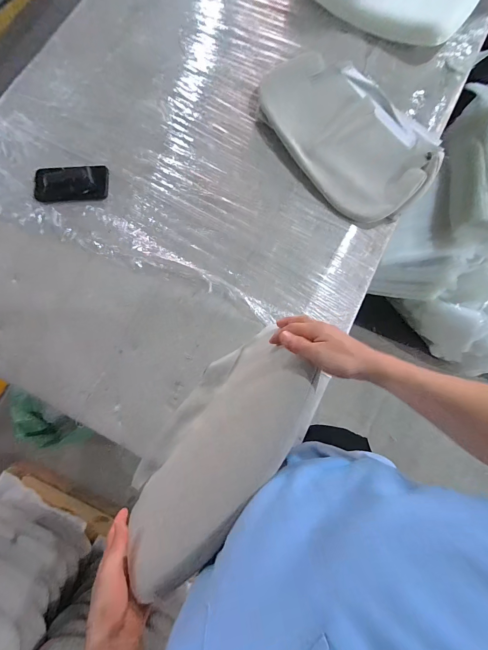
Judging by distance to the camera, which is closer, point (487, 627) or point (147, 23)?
point (487, 627)

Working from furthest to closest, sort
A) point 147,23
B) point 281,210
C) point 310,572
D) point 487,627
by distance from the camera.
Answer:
point 147,23
point 281,210
point 310,572
point 487,627

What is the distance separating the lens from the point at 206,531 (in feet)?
1.236

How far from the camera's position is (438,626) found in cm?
15.2

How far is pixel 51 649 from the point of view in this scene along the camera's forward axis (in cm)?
77.3

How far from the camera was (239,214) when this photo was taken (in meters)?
0.672

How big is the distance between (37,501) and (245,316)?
116.7 cm

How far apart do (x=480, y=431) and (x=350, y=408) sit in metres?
1.044

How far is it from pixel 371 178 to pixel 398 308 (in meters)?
0.728

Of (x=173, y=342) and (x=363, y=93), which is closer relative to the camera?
(x=173, y=342)

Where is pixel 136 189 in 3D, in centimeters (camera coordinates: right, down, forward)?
(-24.7, -31.1, 67.6)

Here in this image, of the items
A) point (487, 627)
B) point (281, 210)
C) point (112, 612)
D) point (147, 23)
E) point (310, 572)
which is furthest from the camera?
point (147, 23)

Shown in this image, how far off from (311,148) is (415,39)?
387 millimetres

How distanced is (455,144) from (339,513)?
4.369 feet

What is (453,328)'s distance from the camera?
112.9cm

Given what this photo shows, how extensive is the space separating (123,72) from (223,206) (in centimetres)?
45.9

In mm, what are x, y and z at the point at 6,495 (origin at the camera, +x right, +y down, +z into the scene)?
(-877, 632, 1089)

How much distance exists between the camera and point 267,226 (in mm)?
670

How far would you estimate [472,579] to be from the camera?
0.162 metres

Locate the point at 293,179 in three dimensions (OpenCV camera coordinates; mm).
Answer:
(115, -341, 689)

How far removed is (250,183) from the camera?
0.685m

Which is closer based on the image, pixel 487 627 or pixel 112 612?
pixel 487 627

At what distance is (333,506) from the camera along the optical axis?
0.906 feet
